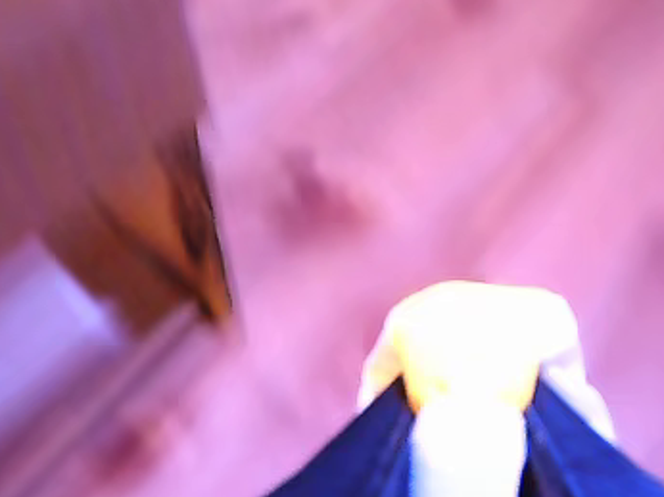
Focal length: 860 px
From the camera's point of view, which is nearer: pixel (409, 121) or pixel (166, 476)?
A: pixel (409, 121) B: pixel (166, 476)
B
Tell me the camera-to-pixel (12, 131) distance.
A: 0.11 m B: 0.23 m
B
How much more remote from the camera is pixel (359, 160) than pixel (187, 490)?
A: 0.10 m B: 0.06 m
A
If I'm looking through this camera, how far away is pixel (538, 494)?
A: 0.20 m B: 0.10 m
B
